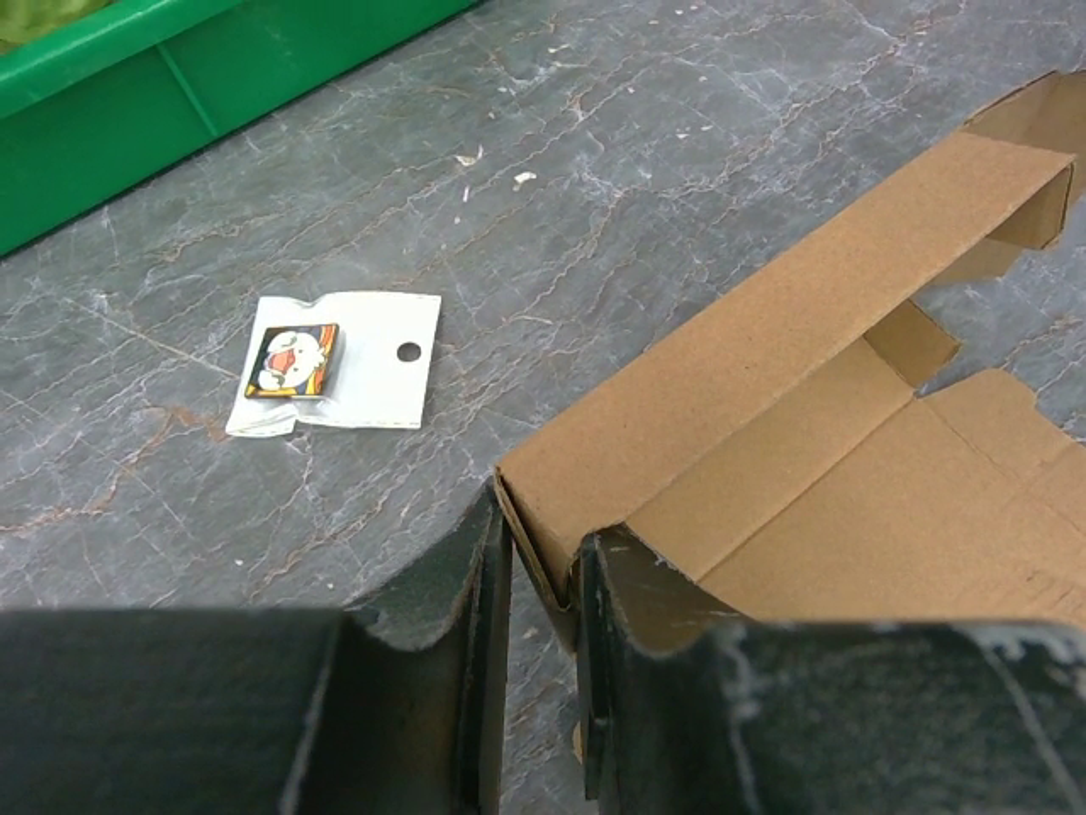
<question>Please check if the small white card at column 379, row 365's width goes beyond 10 cm. True or false?</question>
<answer>False.</answer>
<question>Please estimate how far the cardboard at column 767, row 449 lies from the small white card at column 379, row 365. [centimetres] Just the number.</question>
<answer>12.2</answer>
<question>How far does the small white card at column 379, row 365 lie from the point of view of this shot in centimetres? Just the number.</question>
<answer>21.2</answer>
